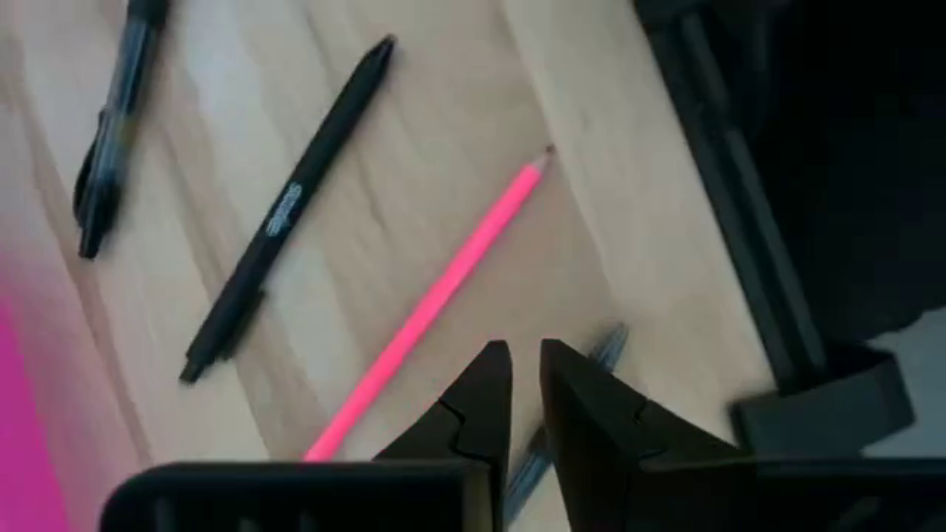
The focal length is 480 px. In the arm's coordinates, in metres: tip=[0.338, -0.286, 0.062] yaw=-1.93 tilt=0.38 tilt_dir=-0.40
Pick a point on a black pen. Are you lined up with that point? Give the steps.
Black pen: pixel (241, 296)
Where the gripper would land: (503, 331)
Error right in the picture ≈ -0.092 m
Error up in the picture ≈ 0.014 m
Picture right, in the arm's axes = (cos(yaw), sin(yaw)) = (cos(-1.93), sin(-1.93)) = (-0.352, -0.936)
Picture up, in the arm's axes = (-sin(yaw), cos(yaw)) = (0.936, -0.352)
Move = error right × picture right + error up × picture up = -0.092 × (-0.352, -0.936) + 0.014 × (0.936, -0.352) = (0.045, 0.081) m
Goal = tip + move = (0.338, -0.286) + (0.045, 0.081) = (0.383, -0.205) m
Distance to move = √(0.045² + 0.081²) = 0.093 m
Lined up (within 0.02 m)? 0.093 ≥ 0.02, so no
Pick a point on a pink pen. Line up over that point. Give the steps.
Pink pen: pixel (504, 209)
Where the gripper would land: (503, 331)
Error right in the picture ≈ 0.001 m
Error up in the picture ≈ 0.043 m
Picture right, in the arm's axes = (cos(yaw), sin(yaw)) = (cos(-1.93), sin(-1.93)) = (-0.352, -0.936)
Picture up, in the arm's axes = (-sin(yaw), cos(yaw)) = (0.936, -0.352)
Move = error right × picture right + error up × picture up = 0.001 × (-0.352, -0.936) + 0.043 × (0.936, -0.352) = (0.040, -0.016) m
Goal = tip + move = (0.338, -0.286) + (0.040, -0.016) = (0.378, -0.302) m
Distance to move = √(0.040² + (-0.016)²) = 0.043 m
Lined up to begin with (within 0.02 m)? 0.043 ≥ 0.02, so no
